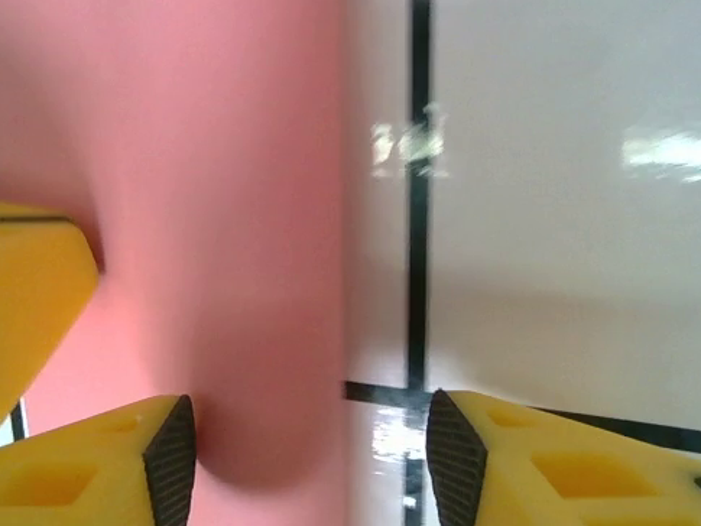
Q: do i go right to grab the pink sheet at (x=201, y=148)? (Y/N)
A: N.
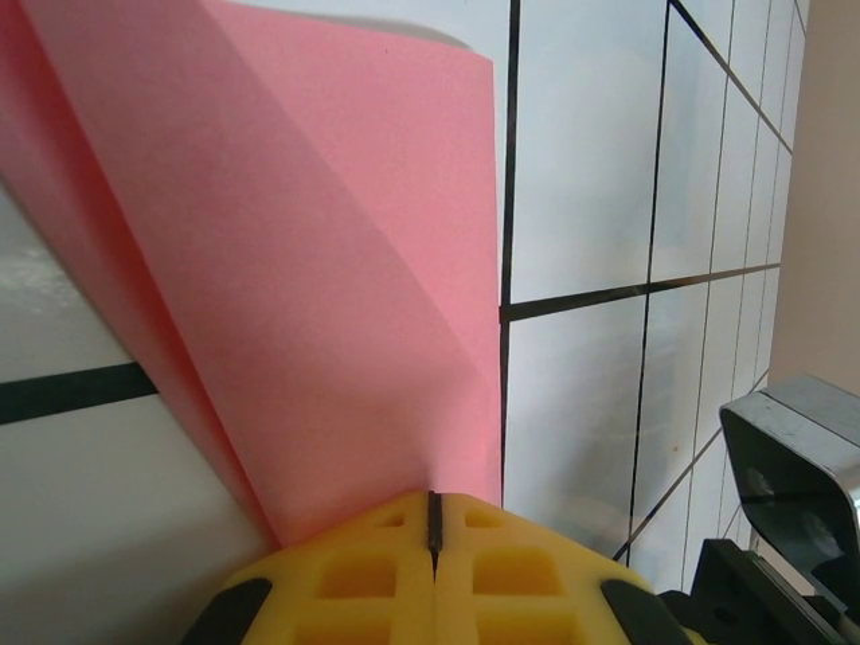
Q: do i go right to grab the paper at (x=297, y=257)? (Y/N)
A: N.
